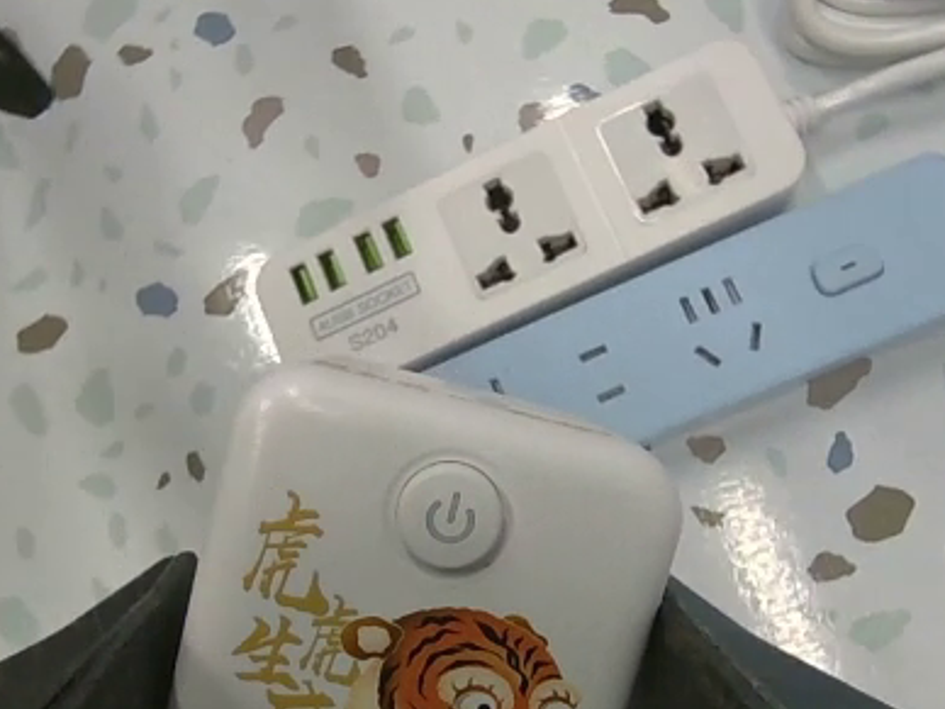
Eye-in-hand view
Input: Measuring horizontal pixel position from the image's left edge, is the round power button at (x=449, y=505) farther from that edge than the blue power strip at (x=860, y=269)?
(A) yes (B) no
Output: B
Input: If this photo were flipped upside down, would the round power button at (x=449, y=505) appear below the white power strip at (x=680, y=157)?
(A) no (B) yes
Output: A
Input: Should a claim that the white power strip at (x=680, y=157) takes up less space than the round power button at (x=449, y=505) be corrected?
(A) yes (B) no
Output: A
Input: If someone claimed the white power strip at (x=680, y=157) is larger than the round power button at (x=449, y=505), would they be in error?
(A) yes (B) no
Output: B
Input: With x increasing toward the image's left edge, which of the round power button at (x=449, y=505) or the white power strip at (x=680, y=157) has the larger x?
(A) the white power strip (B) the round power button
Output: B
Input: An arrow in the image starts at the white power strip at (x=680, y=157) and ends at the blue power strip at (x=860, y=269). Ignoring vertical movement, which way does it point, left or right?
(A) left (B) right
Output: B
